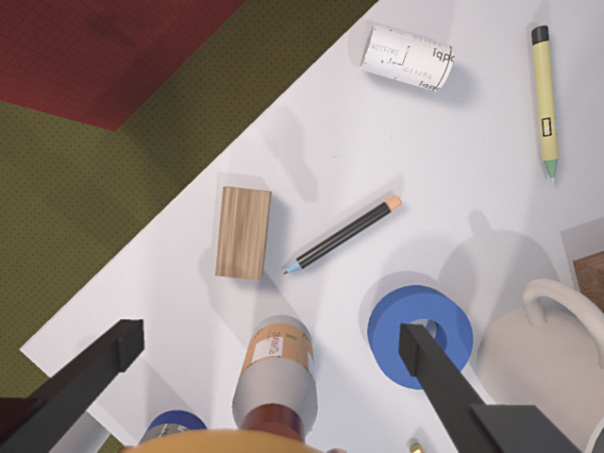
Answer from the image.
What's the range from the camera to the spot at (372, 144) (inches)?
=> 9.5 inches
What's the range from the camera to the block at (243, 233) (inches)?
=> 9.0 inches
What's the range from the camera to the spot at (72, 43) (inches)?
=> 21.3 inches
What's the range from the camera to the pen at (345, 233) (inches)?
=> 9.4 inches
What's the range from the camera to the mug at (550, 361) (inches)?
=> 7.9 inches
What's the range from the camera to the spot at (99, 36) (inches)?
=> 22.5 inches
